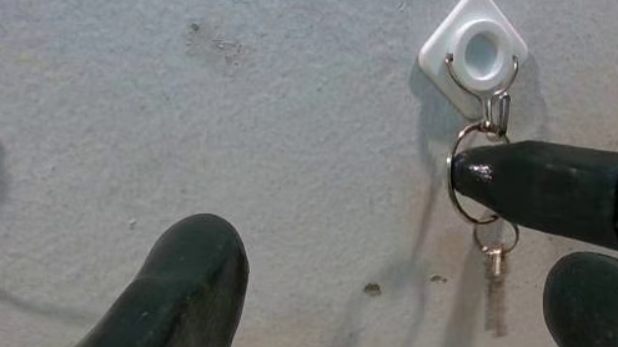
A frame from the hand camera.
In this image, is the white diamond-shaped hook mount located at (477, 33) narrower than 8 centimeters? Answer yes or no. Yes
